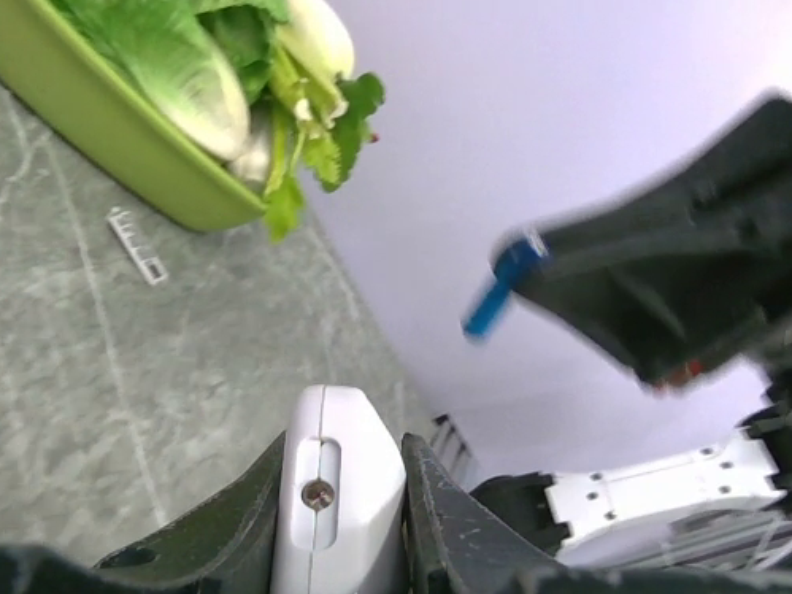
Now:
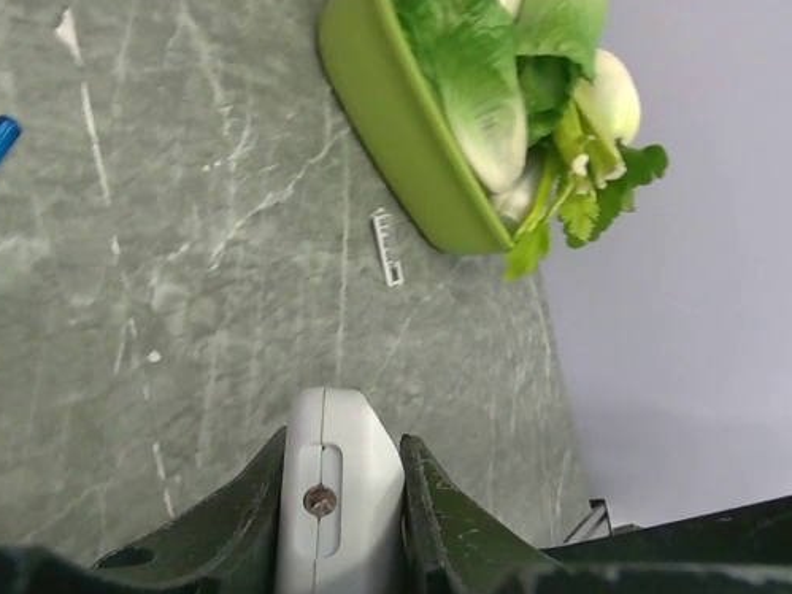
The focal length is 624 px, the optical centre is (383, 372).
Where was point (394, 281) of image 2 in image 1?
[157, 279]
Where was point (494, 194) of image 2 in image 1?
[229, 161]
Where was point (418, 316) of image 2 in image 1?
[196, 306]
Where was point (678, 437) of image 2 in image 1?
[490, 336]
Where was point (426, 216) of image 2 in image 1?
[169, 202]
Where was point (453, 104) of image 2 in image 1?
[148, 80]
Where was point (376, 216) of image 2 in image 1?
[113, 217]
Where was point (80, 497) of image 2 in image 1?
out of view
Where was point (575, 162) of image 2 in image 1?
[297, 109]
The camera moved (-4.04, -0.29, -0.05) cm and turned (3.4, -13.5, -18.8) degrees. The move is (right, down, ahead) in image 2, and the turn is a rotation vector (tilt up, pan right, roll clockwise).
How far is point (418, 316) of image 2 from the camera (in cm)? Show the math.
In image 1: (196, 306)
Lens distortion: small
Without the rotation = (196, 306) rotated by (-3.4, 13.5, 18.8) degrees = (370, 314)
Parallax in x = 370 - 418 = -48 px
Pixels from centre = 370 - 383 = -13 px
Depth = (focal length * move right - pixels from centre * move ahead) / parallax = (624 * (-4.04) - (-13) * (-0.05)) / (-48) = (-2520.96 - 0.65) / (-48) = -2521.61 / (-48) = 52.5 cm
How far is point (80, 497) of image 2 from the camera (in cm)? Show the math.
In image 1: out of view, so can't triangulate
Depth by eye: about 26.5 cm
